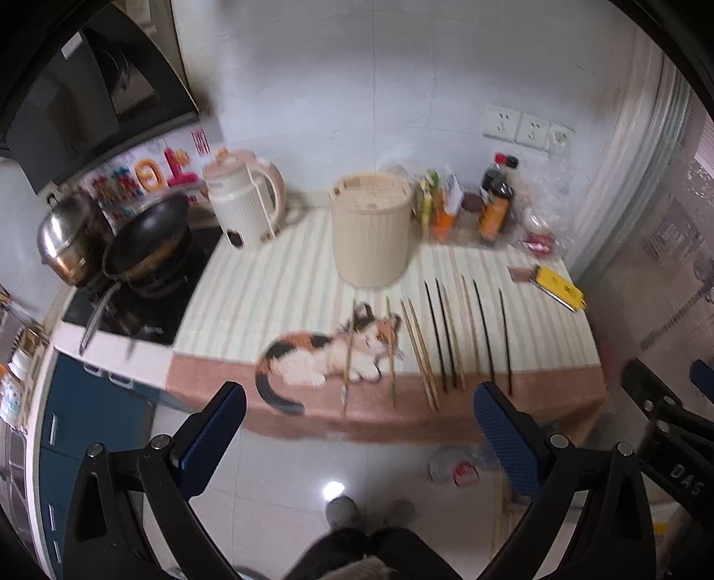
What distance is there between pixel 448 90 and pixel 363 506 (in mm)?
1490

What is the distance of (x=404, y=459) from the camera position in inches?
42.19

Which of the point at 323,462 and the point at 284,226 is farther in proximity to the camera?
the point at 323,462

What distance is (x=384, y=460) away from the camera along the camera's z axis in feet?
3.533

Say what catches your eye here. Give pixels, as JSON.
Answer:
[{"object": "pot", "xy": [62, 241]}]

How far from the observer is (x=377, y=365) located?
1.573 ft

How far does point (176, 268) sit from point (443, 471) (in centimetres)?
127.7

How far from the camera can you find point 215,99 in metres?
0.485

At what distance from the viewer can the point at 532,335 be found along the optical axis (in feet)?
1.645

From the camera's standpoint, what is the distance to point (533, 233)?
60.3 centimetres

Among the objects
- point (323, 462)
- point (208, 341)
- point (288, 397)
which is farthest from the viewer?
point (323, 462)

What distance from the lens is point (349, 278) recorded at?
0.590 m

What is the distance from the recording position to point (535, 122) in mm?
500

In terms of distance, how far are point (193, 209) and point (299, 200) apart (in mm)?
396

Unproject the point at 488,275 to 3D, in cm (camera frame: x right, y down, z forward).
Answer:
(30.6, -7.0, 59.2)

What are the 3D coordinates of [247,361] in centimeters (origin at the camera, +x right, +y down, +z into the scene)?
(-21.6, 10.9, 49.1)

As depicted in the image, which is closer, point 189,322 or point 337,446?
point 189,322

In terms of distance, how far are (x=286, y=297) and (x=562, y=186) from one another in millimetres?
874
